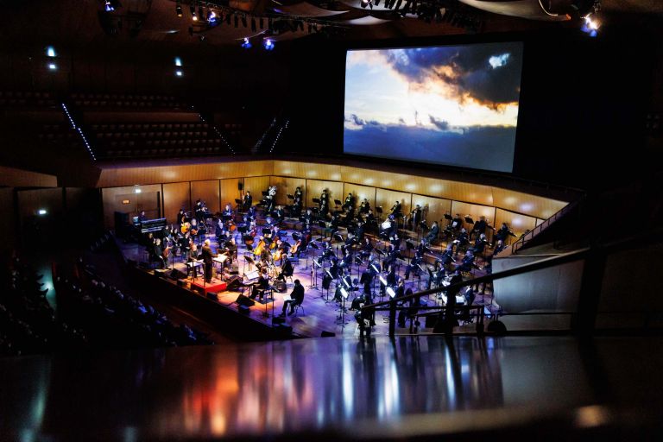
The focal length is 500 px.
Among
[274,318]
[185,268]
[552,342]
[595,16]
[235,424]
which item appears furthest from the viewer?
[185,268]

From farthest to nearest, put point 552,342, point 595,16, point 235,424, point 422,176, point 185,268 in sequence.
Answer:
point 422,176
point 185,268
point 595,16
point 552,342
point 235,424

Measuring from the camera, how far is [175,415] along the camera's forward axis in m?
2.84

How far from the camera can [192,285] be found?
12977 millimetres

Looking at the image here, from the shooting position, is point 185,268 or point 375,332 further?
point 185,268

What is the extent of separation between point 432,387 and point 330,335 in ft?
18.0

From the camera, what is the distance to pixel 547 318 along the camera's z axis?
24.8ft

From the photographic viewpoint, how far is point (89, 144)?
62.5 ft

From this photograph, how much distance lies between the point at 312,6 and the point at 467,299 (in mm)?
9236

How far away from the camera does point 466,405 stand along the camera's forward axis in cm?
276

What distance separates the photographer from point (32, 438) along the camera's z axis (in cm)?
256

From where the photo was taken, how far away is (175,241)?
50.8ft

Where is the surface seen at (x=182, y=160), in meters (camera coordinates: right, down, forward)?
(-5.94, -2.43, 20.06)

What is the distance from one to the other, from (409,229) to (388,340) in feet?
45.8

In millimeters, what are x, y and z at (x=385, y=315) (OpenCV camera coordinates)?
(1258, 2204, 11719)

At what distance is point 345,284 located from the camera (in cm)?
1126

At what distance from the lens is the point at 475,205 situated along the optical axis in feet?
57.2

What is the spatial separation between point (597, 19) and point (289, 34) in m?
10.9

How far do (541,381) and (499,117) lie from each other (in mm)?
15401

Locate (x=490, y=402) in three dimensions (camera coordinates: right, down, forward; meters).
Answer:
(0.87, 0.99, 2.75)

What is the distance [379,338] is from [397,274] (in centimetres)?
895

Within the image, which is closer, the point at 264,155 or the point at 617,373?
the point at 617,373

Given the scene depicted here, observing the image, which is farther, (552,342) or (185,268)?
(185,268)
